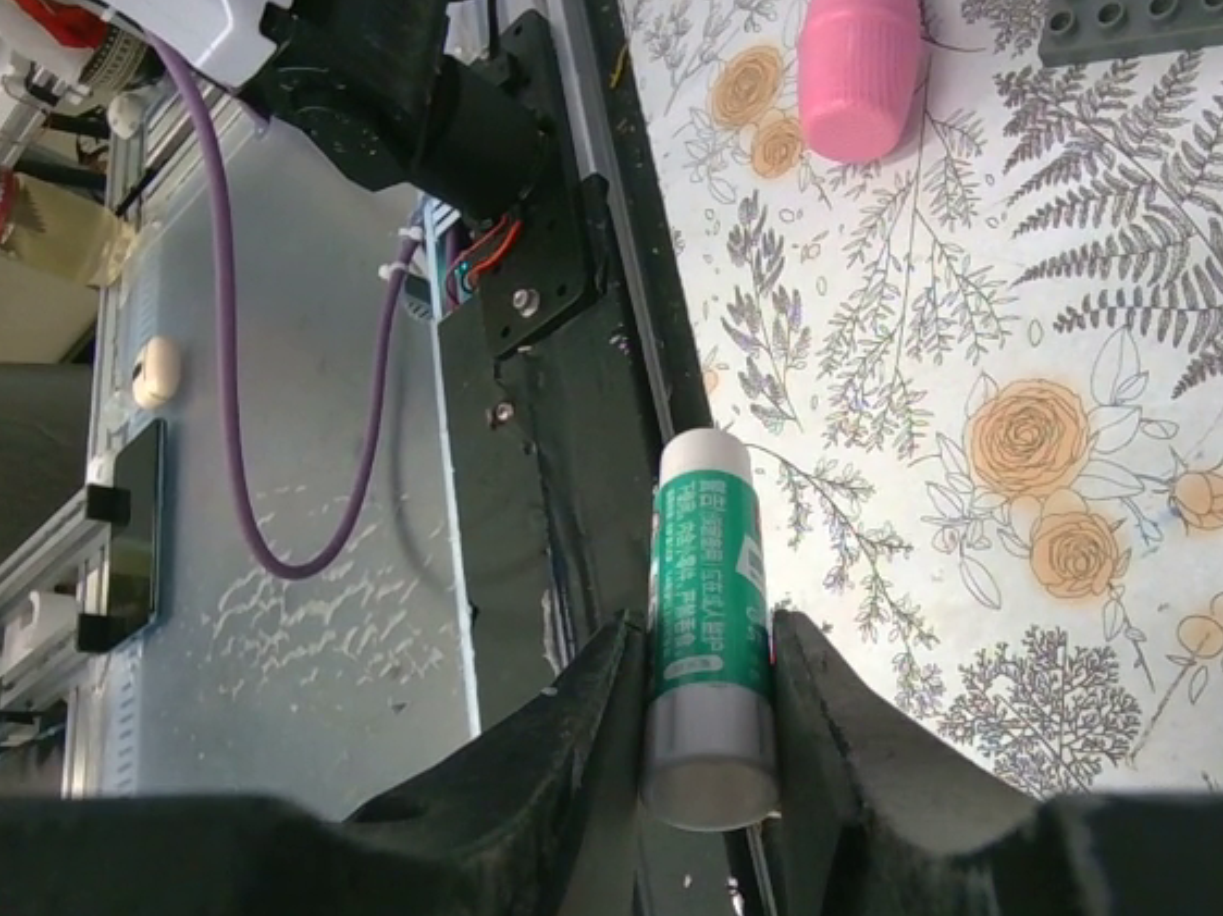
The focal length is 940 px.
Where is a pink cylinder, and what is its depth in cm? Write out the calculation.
Pixel: (858, 46)
Edges: (801, 72), (917, 72)
Size in pixels = 917 − 801 = 116 px
Physical size ≈ 4.1 cm
Distance from the camera = focal length × physical size / size in pixels = 940 × 4.1 / 116 = 33.2 cm
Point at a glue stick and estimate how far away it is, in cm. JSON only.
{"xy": [710, 732], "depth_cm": 12.5}
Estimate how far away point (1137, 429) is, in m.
0.283
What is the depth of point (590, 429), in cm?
42.3
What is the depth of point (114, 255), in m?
0.858
